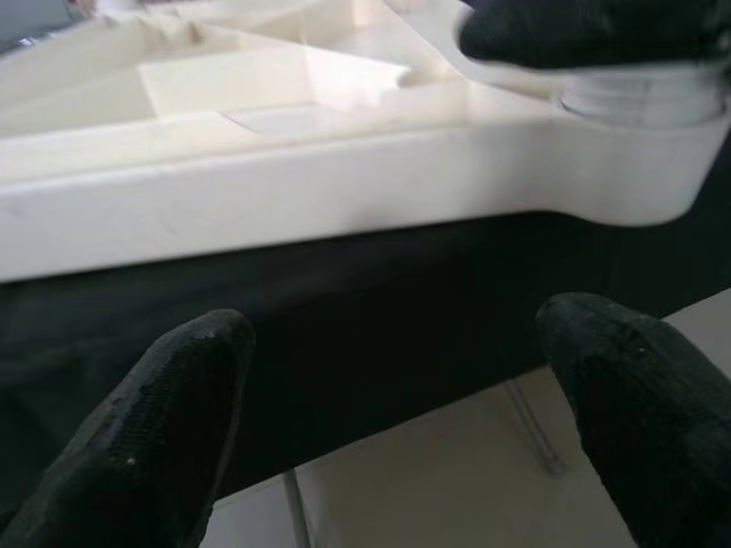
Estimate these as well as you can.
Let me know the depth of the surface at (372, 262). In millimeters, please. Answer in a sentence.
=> In this image, the depth of the surface at (372, 262) is roughly 185 mm.
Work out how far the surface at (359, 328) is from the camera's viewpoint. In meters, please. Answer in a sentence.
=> The distance from the camera to the surface at (359, 328) is 0.190 m.
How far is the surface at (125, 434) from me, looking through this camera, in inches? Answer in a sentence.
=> The surface at (125, 434) appears at a camera distance of 2.4 in.
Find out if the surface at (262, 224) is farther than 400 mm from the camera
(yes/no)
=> No
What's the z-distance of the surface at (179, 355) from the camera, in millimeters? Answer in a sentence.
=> The camera sees the surface at (179, 355) at a depth of 74 mm.
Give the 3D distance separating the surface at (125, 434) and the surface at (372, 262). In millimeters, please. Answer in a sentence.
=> The Euclidean distance from the surface at (125, 434) to the surface at (372, 262) measures 131 mm.
